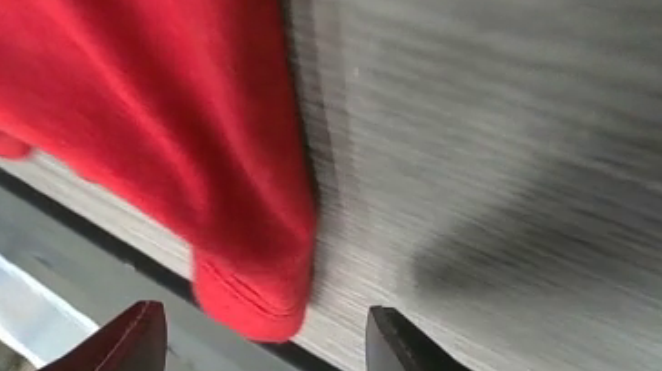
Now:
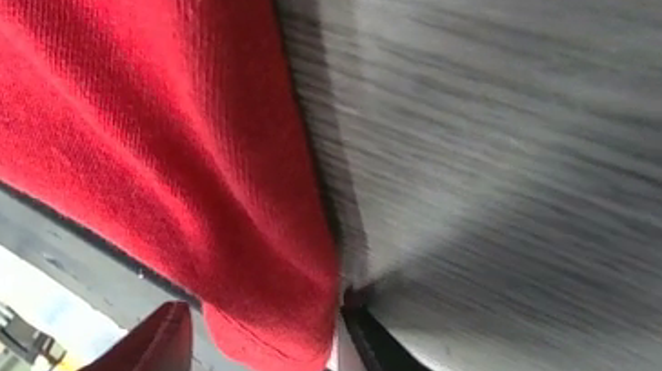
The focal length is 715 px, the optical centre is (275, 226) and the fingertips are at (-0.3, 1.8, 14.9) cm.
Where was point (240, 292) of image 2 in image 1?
[230, 242]
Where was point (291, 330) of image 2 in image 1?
[272, 280]
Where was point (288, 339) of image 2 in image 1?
[268, 289]
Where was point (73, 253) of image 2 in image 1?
[64, 249]
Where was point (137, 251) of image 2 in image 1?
[141, 206]
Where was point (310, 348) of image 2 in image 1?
[287, 300]
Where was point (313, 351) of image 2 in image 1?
[290, 304]
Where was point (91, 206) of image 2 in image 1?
[103, 163]
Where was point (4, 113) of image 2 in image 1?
[35, 81]
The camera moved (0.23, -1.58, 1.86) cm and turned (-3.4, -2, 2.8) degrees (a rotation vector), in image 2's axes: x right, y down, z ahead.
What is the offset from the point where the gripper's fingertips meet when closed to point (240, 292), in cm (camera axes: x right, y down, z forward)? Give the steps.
In image 1: (230, 242)
Lens distortion: small
Without the rotation = (230, 242) rotated by (3.4, 2, -2.8) degrees = (255, 201)
Parallax in y = 201 - 292 = -91 px
Pixels from centre = 201 - 226 = -25 px
Depth = (focal length * move down - pixels from centre * move ahead) / parallax = (715 * (-1.58) - (-25) * 1.86) / (-91) = (-1129.7 - (-46.5)) / (-91) = -1083.2 / (-91) = 11.9 cm
Right of the camera = (x - centre x) * depth / focal length = (240 - 275) * 11.9 / 715 = -0.6 cm
Down from the camera = (y - centre y) * depth / focal length = (292 - 226) * 11.9 / 715 = 1.1 cm
From the fingertips = (right, down, depth) - fingertips = (-0.6, 1.1, 11.9) - (-0.3, 1.8, 14.9) = (-0.3, -0.7, -3.0) cm
Would the fingertips close on that exact spot? no
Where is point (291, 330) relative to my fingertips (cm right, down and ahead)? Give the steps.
In image 1: (272, 280)
Lens distortion: small
Without the rotation = (272, 280) rotated by (3.4, 2, -2.8) degrees = (299, 237)
Parallax in y = 237 - 330 = -93 px
Pixels from centre = 237 - 226 = 11 px
Depth = (focal length * move down - pixels from centre * move ahead) / parallax = (715 * (-1.58) - 11 * 1.86) / (-93) = (-1129.7 - 20.46) / (-93) = -1150.16 / (-93) = 12.4 cm
Right of the camera = (x - centre x) * depth / focal length = (291 - 275) * 12.4 / 715 = 0.3 cm
Down from the camera = (y - centre y) * depth / focal length = (330 - 226) * 12.4 / 715 = 1.8 cm
From the fingertips = (right, down, depth) - fingertips = (0.3, 1.8, 12.4) - (-0.3, 1.8, 14.9) = (0.6, 0.0, -2.5) cm
Would the fingertips close on that exact spot? no
